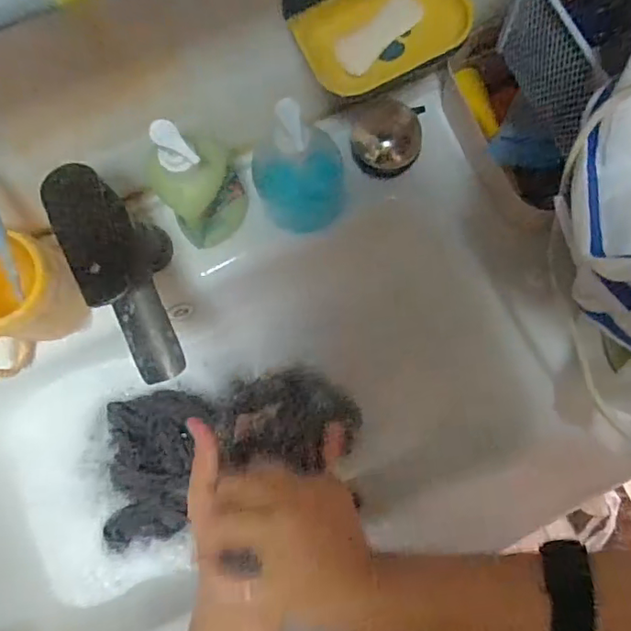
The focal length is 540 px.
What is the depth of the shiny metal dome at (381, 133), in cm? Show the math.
Edge pixels: (387, 98), (387, 179)
Actual size ~ 8.3 cm
Size in pixels = 179 - 98 = 81 px
Depth = focal length * actual size / size in pixels = 540 * 8.3 / 81 = 55.3 cm
